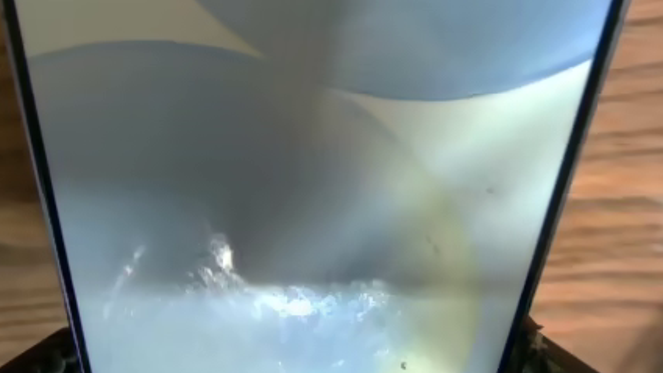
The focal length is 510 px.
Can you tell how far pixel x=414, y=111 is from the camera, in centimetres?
6.8cm.

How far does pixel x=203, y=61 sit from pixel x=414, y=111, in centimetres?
2.8cm.

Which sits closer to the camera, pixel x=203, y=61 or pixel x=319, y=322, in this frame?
Pixel x=203, y=61.

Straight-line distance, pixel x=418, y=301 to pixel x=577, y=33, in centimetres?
4.4cm.

